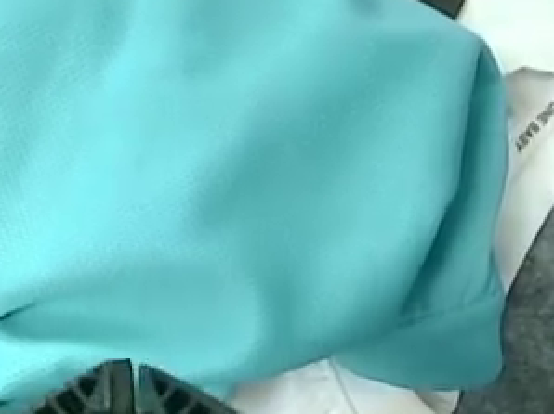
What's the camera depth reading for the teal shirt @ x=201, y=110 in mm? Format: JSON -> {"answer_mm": 203}
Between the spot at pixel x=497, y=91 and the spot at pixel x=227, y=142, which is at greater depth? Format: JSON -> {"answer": "spot at pixel x=497, y=91"}
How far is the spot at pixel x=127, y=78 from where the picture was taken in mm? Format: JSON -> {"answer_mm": 205}
